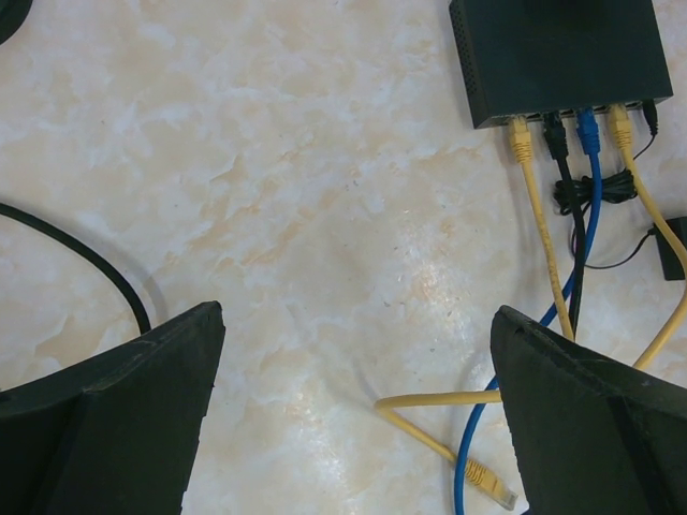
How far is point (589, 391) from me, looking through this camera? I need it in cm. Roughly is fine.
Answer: about 9 cm
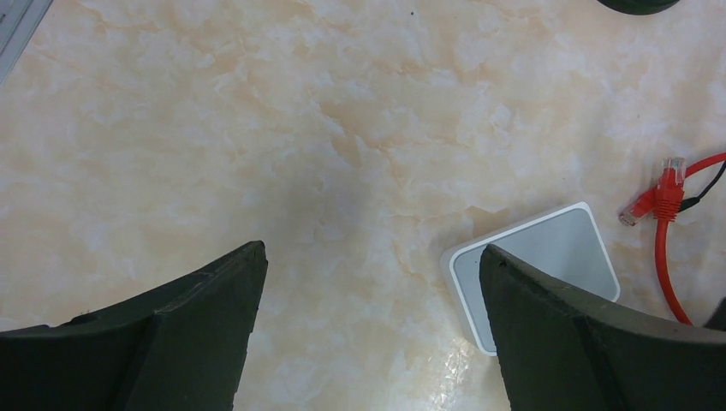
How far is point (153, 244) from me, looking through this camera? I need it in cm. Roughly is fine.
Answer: about 23 cm
